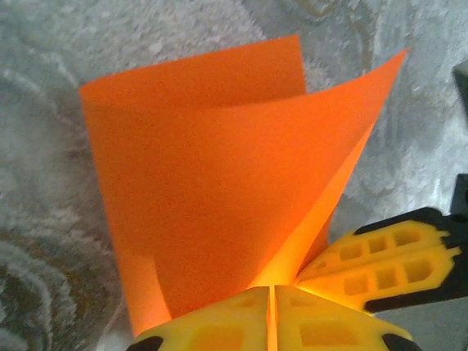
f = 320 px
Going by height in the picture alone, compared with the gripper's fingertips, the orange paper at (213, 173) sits higher.
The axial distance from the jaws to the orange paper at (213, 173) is 0.9 inches.
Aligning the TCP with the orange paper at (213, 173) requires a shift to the left.
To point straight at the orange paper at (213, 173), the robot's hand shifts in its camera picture up.
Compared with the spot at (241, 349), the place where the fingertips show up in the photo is higher.
